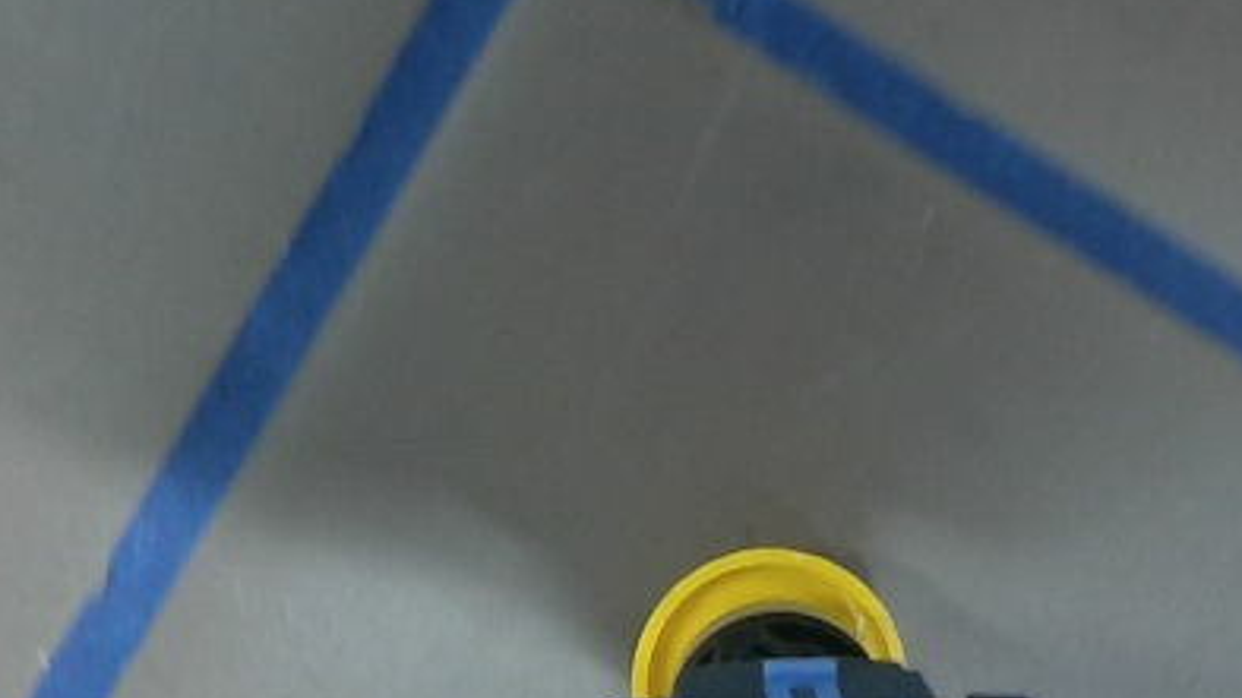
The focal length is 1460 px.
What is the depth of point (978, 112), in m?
0.231
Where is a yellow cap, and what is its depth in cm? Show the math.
Pixel: (753, 582)
Endpoints: (642, 634), (877, 597)
Apparent size = sqrt((877 - 642)^2 + (634 - 597)^2) = 238 px
True size ≈ 3.4 cm
Distance = focal length * true size / apparent size = 1460 * 3.4 / 238 = 20.9 cm
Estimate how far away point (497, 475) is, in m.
0.229
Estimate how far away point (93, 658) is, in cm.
22.6
